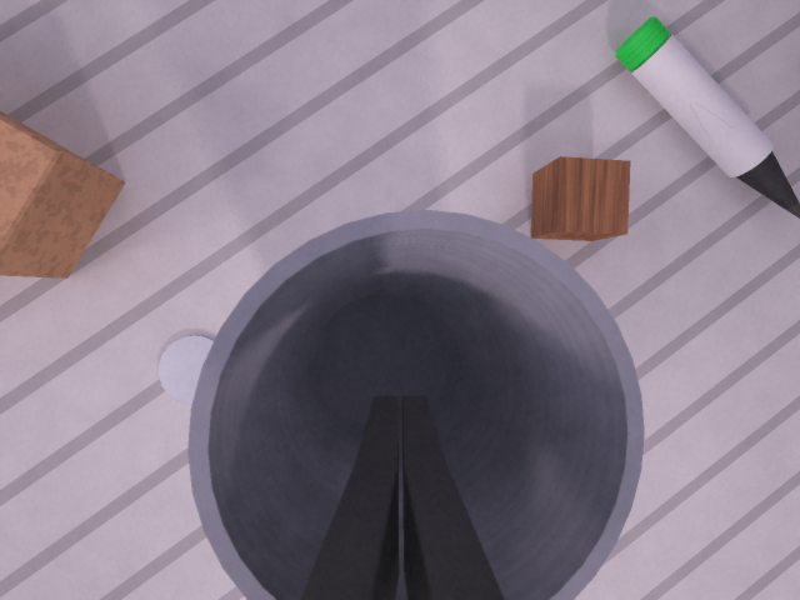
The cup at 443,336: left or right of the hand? right
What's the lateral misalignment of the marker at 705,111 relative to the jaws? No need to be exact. 106 millimetres right
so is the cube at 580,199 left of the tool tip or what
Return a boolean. false
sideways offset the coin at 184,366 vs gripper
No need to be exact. 72 millimetres left
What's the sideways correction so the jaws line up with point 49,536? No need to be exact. 116 millimetres left
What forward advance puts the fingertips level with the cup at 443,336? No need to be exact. ~79 millimetres
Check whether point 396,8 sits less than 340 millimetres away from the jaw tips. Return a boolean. true
